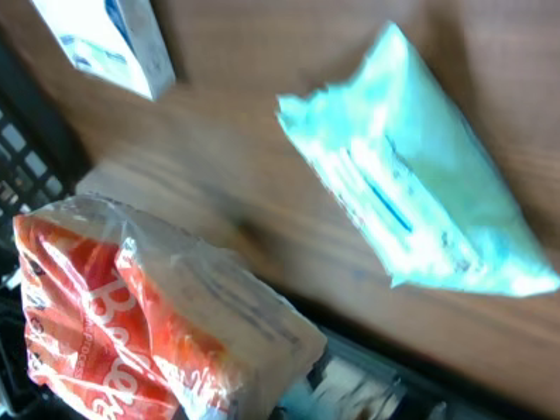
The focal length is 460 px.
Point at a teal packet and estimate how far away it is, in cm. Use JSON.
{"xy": [381, 134], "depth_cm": 17.5}
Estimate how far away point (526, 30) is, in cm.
14.4
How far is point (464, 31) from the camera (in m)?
0.156
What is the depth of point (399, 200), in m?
0.190
